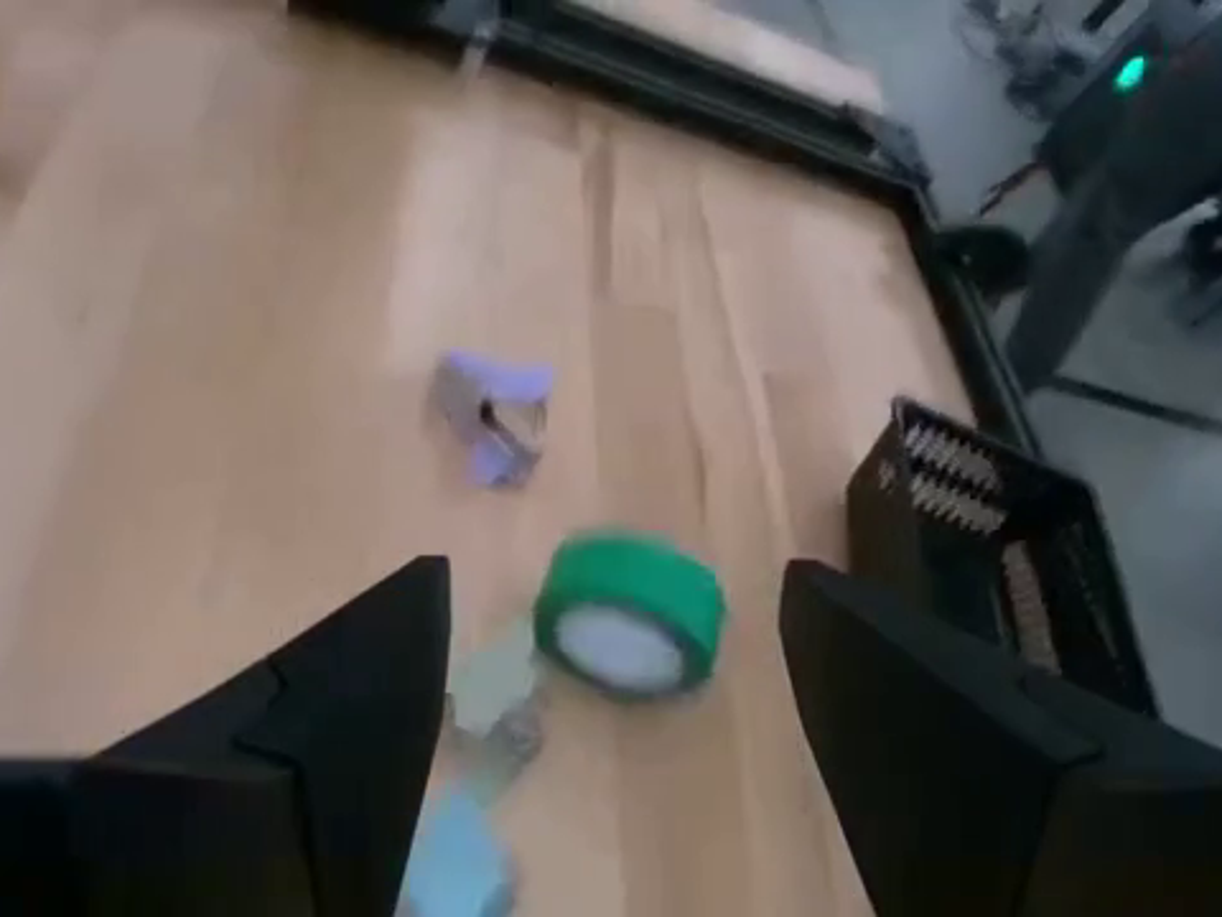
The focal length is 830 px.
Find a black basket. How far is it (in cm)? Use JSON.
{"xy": [978, 536], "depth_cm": 40.1}
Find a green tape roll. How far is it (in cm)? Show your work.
Pixel: (630, 602)
Edge pixels: (543, 582), (717, 647)
Size in pixels = √((717 − 543)² + (647 − 582)²) = 186 px
Physical size ≈ 5.8 cm
Depth = focal length × physical size ÷ size in pixels = 830 × 5.8 ÷ 186 = 25.9 cm
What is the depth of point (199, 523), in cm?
26.7
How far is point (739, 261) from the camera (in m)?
0.465
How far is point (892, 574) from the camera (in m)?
0.323
